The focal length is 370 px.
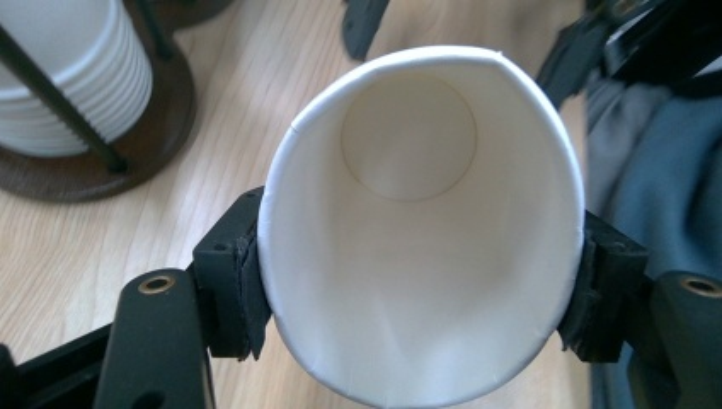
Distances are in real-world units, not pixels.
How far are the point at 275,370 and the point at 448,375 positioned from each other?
10.5cm

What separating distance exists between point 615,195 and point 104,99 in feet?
0.897

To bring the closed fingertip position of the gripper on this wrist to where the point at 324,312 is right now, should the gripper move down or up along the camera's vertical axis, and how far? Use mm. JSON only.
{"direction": "down", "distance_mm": 19}

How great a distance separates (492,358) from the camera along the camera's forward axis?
0.269 feet

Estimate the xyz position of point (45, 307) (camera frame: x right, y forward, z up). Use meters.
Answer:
(-0.132, 0.154, -0.044)

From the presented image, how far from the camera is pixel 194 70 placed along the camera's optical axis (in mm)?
201

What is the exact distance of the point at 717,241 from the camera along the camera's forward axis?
181 millimetres

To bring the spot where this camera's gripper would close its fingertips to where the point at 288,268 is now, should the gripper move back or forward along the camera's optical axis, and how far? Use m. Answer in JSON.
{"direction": "back", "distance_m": 0.030}

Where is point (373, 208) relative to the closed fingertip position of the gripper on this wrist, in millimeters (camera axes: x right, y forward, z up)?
(-6, 11, 5)

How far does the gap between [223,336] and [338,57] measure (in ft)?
0.626

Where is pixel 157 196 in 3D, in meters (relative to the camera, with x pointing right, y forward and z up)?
(-0.097, 0.177, 0.003)

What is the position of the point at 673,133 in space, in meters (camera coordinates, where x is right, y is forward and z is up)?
(0.200, 0.233, 0.044)

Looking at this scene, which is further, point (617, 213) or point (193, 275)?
point (617, 213)

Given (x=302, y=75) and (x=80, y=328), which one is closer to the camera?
(x=80, y=328)

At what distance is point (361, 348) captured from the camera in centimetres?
8.7

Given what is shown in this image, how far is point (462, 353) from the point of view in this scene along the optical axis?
8.6 centimetres

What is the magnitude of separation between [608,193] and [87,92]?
28.1 centimetres

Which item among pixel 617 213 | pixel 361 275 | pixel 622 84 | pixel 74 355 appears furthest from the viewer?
pixel 622 84

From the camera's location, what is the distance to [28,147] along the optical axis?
0.499ft

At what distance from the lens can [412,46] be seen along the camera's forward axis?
239 millimetres

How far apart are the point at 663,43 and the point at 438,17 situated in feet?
0.678

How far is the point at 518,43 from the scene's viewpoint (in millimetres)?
261

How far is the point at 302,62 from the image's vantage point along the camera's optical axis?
0.218 meters

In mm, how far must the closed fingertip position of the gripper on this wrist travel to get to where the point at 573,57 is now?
83

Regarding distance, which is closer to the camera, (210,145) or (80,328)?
(80,328)

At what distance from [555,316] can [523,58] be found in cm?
23.3

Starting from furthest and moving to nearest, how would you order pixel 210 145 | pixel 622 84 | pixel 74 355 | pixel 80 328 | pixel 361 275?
pixel 622 84 → pixel 210 145 → pixel 80 328 → pixel 361 275 → pixel 74 355
